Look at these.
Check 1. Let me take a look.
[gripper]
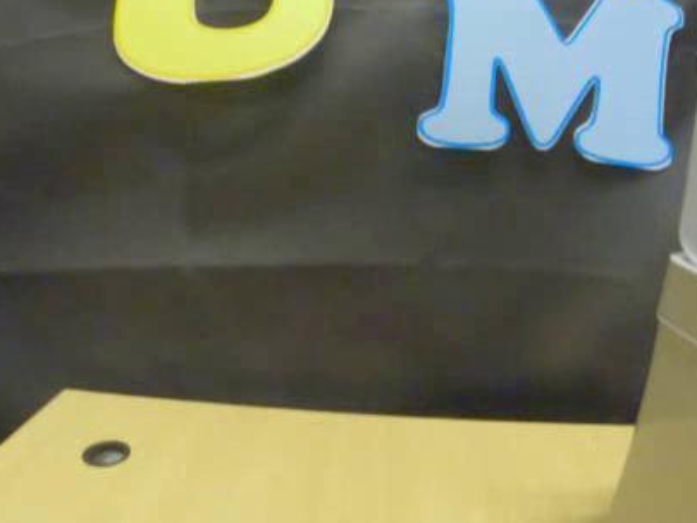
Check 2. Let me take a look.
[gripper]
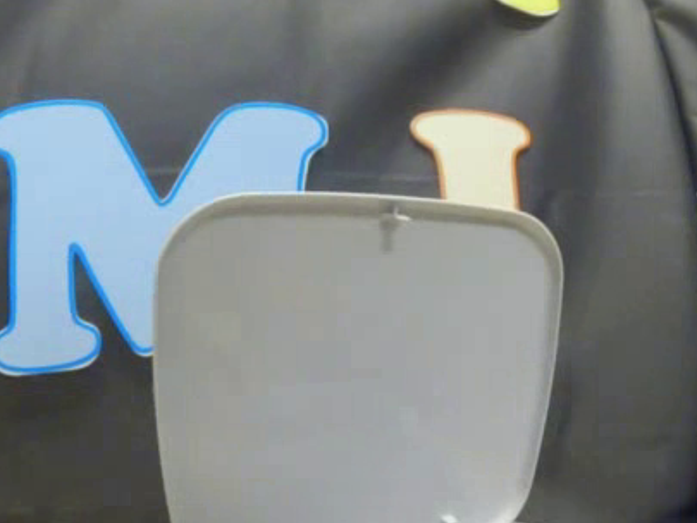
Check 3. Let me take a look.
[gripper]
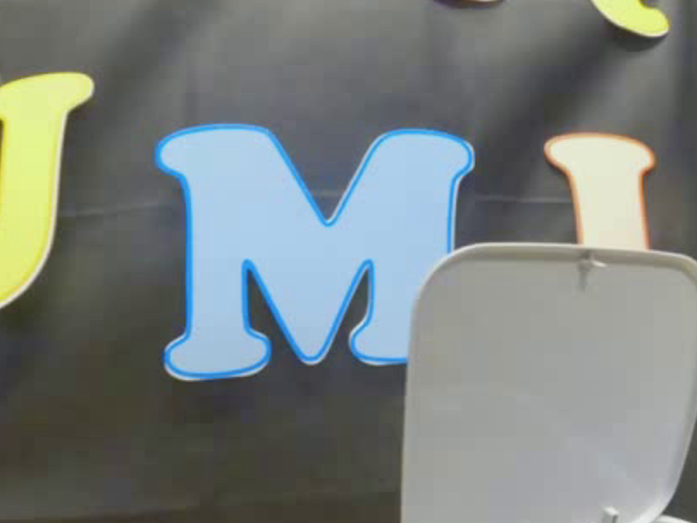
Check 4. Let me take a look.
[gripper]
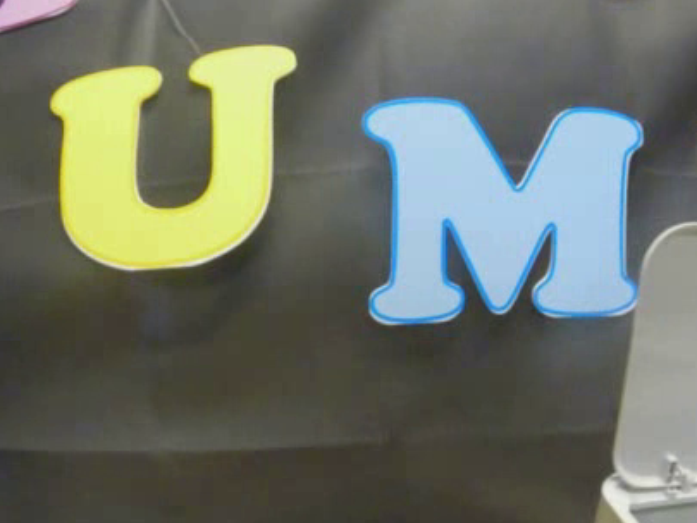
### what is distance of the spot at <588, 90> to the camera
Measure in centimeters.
79.2cm

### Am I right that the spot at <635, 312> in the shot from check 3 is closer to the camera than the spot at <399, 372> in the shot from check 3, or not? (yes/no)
Yes

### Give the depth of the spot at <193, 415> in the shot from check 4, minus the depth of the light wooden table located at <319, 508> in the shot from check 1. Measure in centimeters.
23.3cm

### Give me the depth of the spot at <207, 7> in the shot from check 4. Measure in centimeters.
79.7cm

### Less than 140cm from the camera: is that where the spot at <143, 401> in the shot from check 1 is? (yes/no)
Yes

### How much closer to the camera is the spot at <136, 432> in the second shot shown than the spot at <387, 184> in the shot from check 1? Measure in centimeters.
18.7cm

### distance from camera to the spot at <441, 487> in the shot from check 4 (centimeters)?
71.3cm

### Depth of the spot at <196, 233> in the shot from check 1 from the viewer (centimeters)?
75.7cm

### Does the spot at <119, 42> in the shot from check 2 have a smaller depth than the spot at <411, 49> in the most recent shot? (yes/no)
Yes

